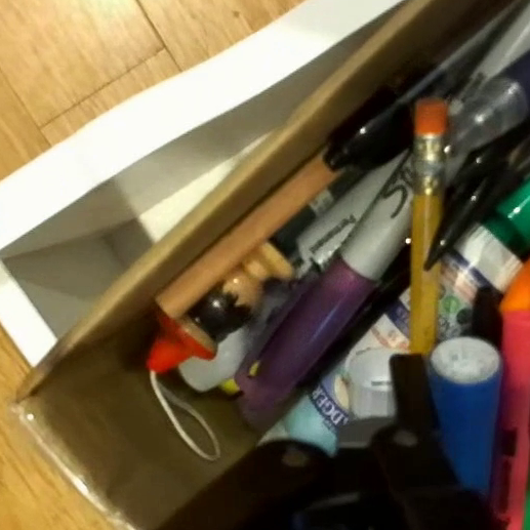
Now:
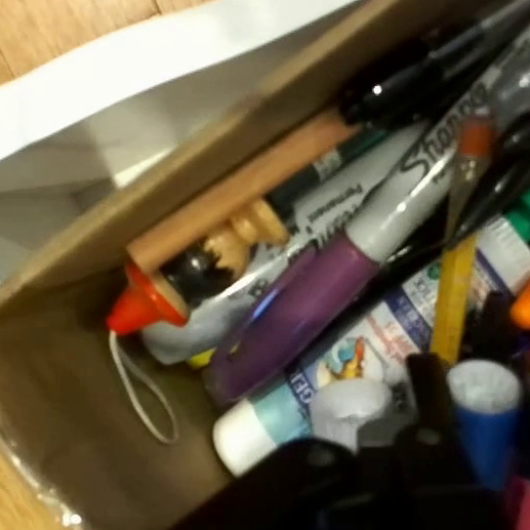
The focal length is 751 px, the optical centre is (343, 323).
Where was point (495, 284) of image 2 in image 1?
[483, 286]
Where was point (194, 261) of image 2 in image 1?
[215, 303]
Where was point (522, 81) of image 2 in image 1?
[476, 120]
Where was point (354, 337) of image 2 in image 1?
[362, 349]
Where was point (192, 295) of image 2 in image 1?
[216, 332]
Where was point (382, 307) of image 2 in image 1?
[384, 318]
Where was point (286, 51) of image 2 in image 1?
[279, 92]
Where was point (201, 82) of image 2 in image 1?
[206, 130]
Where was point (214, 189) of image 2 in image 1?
[224, 235]
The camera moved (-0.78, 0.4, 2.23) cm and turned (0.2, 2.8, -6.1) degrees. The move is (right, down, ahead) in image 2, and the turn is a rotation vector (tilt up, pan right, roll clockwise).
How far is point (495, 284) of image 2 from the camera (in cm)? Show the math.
Same point in image 1: (483, 286)
Lens distortion: small
Without the rotation = (483, 286) rotated by (-0.2, -2.8, 6.1) degrees = (448, 302)
Disparity in x = 448 − 495 = -47 px
Pixels from centre = 448 − 343 = 105 px
Depth = (focal length × move right − pixels from centre × move ahead) ÷ disparity = (751 × (-0.78) − 105 × 2.23) ÷ (-47) = (-585.78 − 234.15) ÷ (-47) = -819.93 ÷ (-47) = 17.4 cm
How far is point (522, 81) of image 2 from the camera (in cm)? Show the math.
Same point in image 1: (476, 120)
Lens distortion: small
Without the rotation = (476, 120) rotated by (-0.2, -2.8, 6.1) degrees = (459, 138)
Disparity in x = 459 − 522 = -63 px
Pixels from centre = 459 − 343 = 116 px
Depth = (focal length × move right − pixels from centre × move ahead) ÷ disparity = (751 × (-0.78) − 116 × 2.23) ÷ (-63) = (-585.78 − 258.68) ÷ (-63) = -844.46 ÷ (-63) = 13.4 cm
